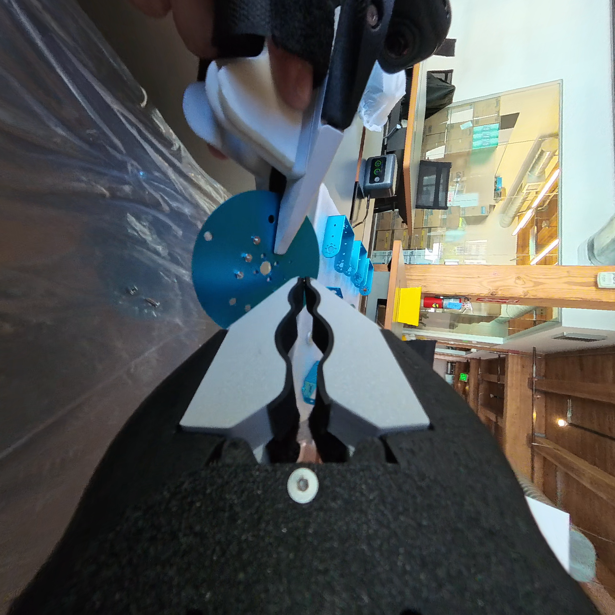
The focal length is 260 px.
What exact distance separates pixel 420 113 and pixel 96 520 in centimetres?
237.9

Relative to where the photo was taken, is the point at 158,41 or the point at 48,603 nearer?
the point at 48,603

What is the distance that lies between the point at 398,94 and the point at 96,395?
0.592 m

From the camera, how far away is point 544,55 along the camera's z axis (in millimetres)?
3861

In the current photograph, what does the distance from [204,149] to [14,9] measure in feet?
0.283

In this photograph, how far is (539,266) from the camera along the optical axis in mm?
2132

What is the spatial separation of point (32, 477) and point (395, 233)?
4.658 meters

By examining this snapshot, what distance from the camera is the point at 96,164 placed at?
116mm

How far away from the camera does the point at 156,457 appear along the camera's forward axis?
0.190ft

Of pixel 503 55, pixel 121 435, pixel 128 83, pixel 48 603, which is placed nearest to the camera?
pixel 48 603

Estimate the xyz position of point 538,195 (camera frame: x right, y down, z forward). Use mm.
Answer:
(3318, -1600, 3699)

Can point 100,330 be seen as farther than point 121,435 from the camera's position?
Yes

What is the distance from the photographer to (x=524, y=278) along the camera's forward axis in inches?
83.88

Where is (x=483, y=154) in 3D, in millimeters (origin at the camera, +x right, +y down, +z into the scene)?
(2779, -2411, 4067)

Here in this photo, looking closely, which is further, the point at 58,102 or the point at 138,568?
the point at 58,102

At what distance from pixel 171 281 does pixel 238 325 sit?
8.2cm

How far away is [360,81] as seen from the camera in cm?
10.9

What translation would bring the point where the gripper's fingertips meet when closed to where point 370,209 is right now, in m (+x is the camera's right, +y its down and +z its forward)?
(0.156, -0.225, 0.481)

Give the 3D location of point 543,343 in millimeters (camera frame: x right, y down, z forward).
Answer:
(4230, 653, 4633)

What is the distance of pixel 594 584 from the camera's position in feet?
11.106

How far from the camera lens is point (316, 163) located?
12.1cm

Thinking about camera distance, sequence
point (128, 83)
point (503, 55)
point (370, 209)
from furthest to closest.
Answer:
point (503, 55), point (370, 209), point (128, 83)

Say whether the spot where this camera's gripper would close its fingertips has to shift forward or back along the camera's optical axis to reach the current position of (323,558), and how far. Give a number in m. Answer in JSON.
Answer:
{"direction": "back", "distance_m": 0.111}

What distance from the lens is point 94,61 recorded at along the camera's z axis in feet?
0.371

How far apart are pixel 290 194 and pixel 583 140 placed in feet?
17.815

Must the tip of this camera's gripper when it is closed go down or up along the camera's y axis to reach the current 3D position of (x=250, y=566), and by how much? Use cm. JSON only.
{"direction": "down", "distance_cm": 5.5}

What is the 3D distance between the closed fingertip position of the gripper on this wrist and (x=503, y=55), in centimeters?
640.9
